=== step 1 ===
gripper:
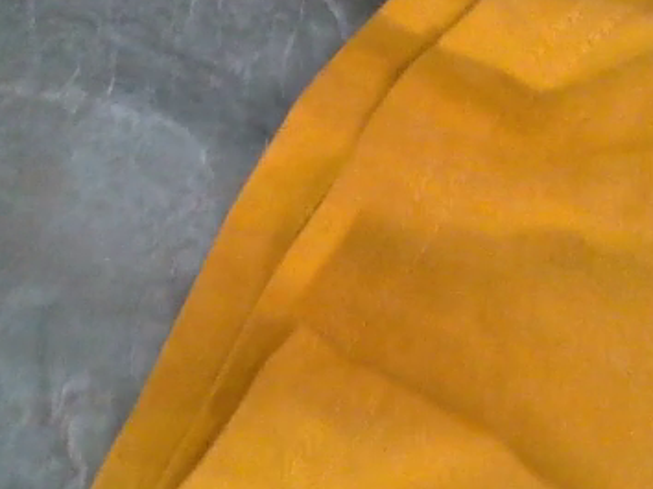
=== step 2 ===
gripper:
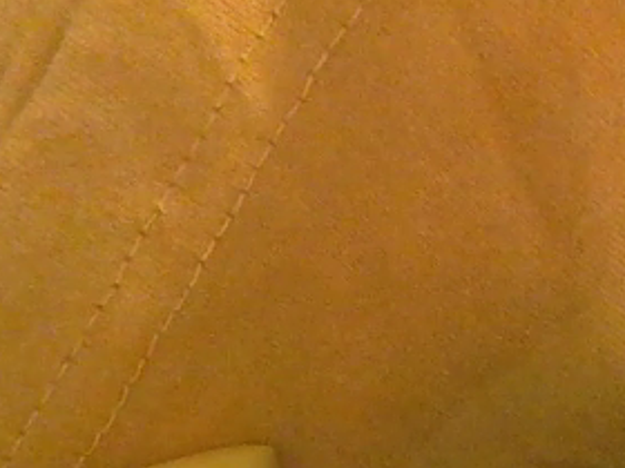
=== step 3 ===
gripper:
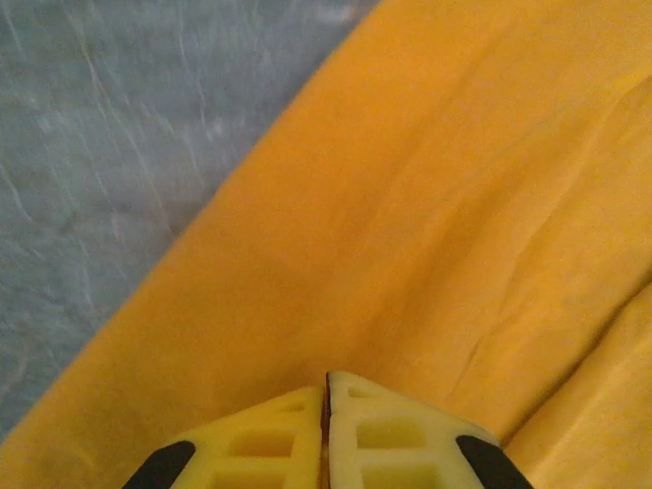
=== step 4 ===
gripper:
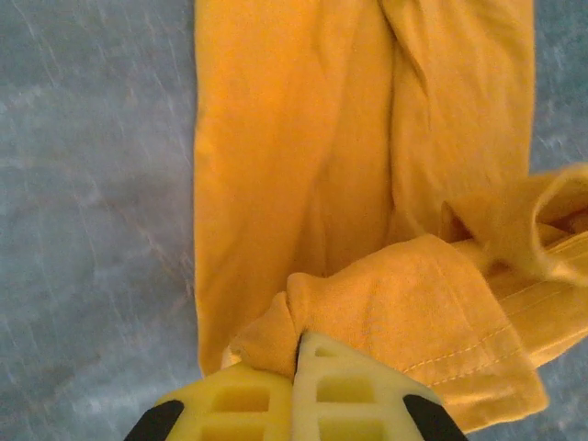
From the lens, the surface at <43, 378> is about 7 inches away.
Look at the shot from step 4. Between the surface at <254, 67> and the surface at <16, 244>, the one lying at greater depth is the surface at <254, 67>.
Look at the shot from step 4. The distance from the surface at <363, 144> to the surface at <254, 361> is 7 inches.
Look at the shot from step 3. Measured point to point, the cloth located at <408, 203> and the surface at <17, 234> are 4 inches apart.
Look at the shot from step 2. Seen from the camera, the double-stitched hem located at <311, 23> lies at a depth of 3 inches.
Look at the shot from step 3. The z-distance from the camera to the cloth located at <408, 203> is 4 inches.
